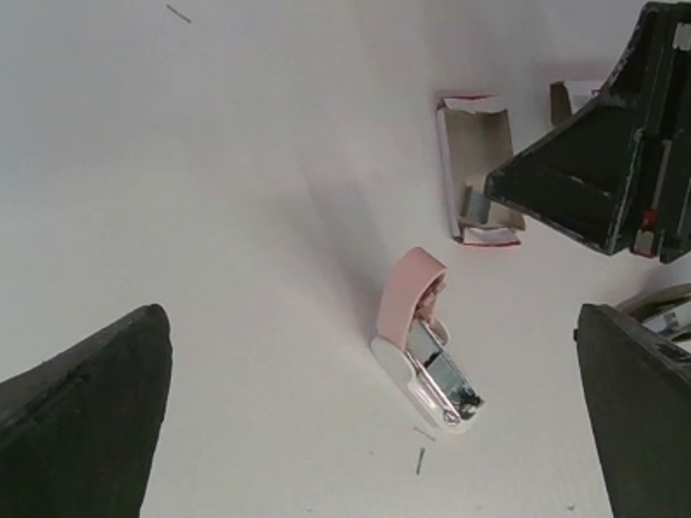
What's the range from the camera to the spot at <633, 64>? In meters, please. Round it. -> 0.29 meters, roughly.
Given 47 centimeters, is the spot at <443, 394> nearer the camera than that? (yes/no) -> Yes
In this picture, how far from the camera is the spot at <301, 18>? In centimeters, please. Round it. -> 36 centimeters, roughly.
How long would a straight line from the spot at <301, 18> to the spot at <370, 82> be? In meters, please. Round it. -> Straight line: 0.05 meters.
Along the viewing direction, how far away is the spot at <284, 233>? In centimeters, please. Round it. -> The spot at <284, 233> sits about 34 centimeters away.
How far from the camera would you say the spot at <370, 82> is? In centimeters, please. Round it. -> Roughly 37 centimeters.
